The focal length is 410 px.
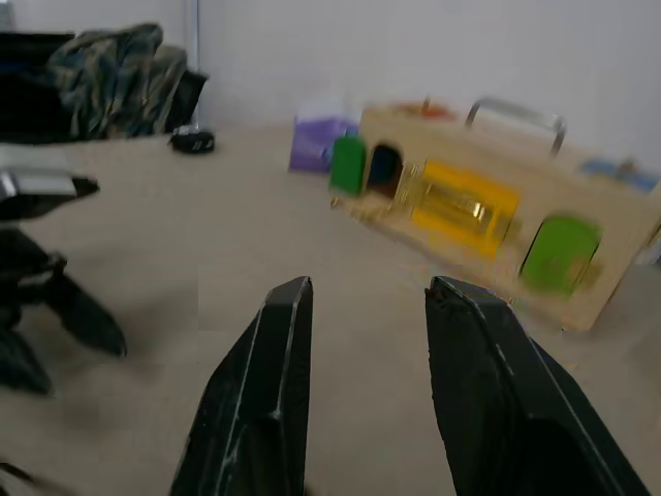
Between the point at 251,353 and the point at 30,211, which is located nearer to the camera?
the point at 251,353

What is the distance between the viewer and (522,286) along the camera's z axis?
38.6cm

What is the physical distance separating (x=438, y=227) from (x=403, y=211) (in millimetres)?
44

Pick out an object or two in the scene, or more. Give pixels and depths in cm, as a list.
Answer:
- wooden box (474, 222): 40.4 cm

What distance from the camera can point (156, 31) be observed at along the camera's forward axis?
977mm

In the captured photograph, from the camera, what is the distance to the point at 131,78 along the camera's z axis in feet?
3.31

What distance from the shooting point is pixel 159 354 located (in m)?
0.28

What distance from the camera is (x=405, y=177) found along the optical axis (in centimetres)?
44.2

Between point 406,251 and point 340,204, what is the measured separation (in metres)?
0.10

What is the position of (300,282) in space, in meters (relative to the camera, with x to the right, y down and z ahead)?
(-0.006, 0.008, 0.091)

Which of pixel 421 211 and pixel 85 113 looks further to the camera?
pixel 85 113

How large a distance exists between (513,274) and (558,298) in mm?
43

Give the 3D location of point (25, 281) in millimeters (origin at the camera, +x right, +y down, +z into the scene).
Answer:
(-187, 22, 250)

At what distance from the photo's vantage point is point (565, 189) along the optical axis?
13.48 inches

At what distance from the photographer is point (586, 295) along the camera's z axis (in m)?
0.35

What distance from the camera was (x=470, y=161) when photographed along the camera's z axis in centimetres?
39.0

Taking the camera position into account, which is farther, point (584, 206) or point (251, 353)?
point (584, 206)

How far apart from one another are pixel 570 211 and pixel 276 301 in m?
0.34
